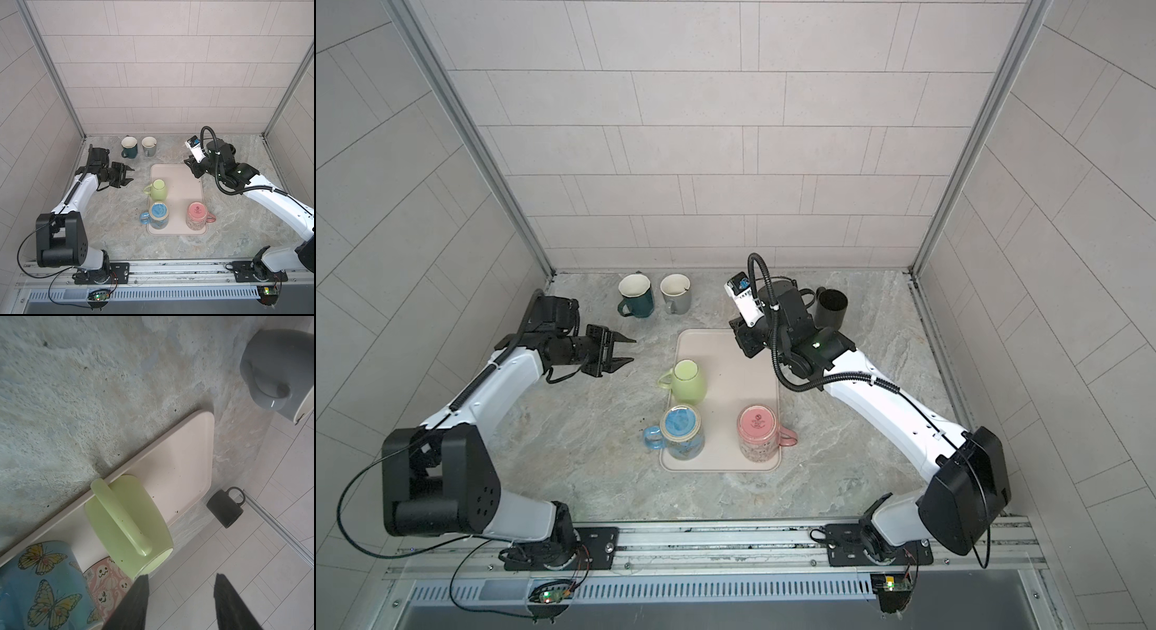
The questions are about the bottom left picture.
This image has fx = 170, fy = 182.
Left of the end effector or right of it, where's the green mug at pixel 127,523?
left
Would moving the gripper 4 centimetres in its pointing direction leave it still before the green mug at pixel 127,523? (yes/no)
yes
